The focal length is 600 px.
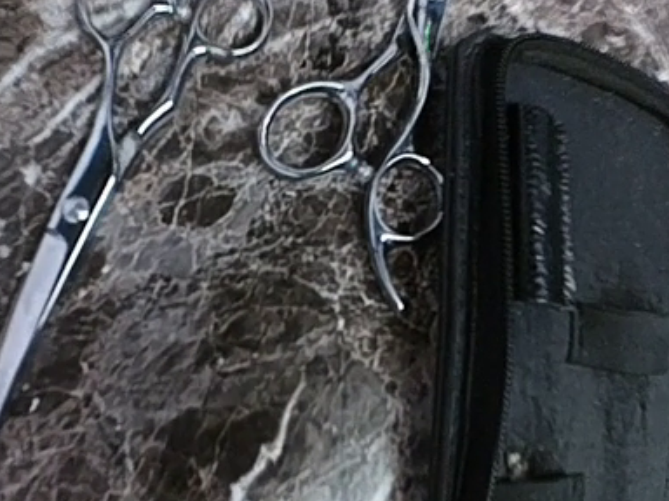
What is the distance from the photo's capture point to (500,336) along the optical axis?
0.452 feet

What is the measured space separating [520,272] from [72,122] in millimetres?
124

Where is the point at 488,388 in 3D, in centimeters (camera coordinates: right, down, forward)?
(3.7, 3.2, 13.6)

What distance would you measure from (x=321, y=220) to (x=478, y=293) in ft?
0.151

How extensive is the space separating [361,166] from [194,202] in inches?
1.82

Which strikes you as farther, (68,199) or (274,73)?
(274,73)

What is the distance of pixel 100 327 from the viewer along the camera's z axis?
0.471 ft

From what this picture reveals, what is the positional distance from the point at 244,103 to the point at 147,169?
32 millimetres

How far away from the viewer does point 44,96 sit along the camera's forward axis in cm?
14.9

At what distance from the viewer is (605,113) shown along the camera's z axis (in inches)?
6.78

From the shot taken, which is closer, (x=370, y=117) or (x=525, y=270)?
(x=525, y=270)

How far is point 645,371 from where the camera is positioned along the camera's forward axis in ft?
0.532

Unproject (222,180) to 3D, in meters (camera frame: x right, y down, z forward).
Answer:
(-0.029, -0.019, 0.156)

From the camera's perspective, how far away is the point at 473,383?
138 mm

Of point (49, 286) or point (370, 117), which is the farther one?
point (370, 117)

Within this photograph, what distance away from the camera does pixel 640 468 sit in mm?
161

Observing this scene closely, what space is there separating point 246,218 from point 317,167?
0.078 feet

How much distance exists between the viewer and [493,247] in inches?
5.61

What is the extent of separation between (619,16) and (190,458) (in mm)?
207

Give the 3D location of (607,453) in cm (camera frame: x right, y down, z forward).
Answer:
(8.2, 5.9, 15.8)

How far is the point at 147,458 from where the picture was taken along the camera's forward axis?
0.463 feet
